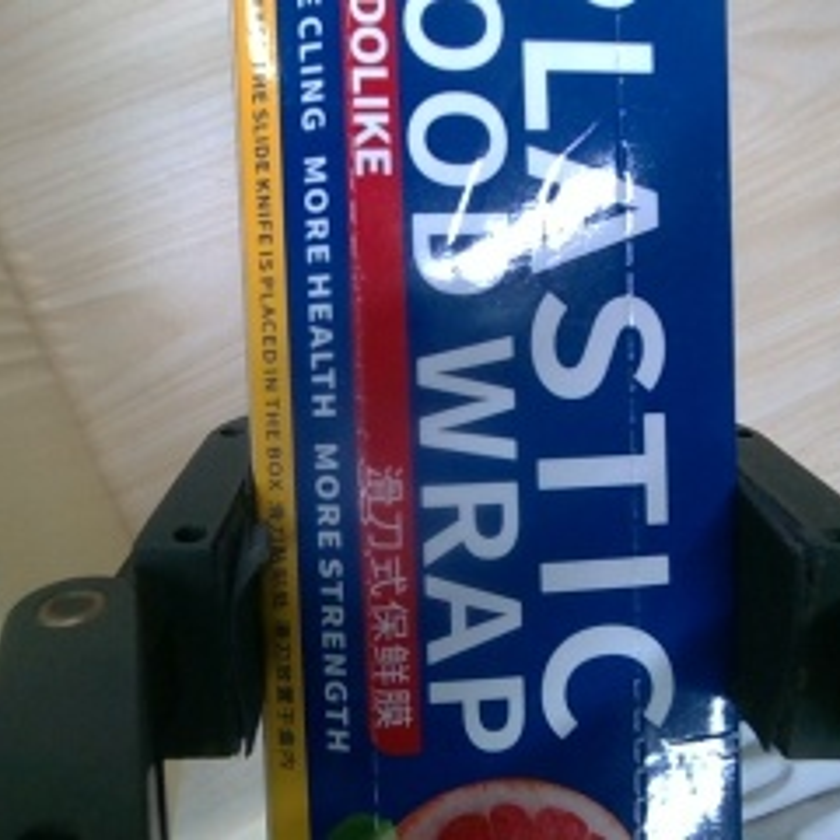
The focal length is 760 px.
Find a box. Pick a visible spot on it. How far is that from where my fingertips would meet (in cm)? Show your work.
Where the fingertips would meet: at (467, 470), depth ≈ 11.4 cm
Box: at (481, 138), depth ≈ 8.2 cm
Forward = object depth − fingertip depth = 8.2 − 11.4 = -3.2 cm
Right of the fingertips ≈ -0.1 cm
Down from the fingertips ≈ -3.8 cm
Total distance = √(forward² + right² + down²) = √((-3.2)² + (-0.1)² + (-3.8)²) = 5.0 cm
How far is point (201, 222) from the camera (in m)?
0.282
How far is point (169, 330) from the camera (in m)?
0.287
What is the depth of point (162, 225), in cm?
28.0
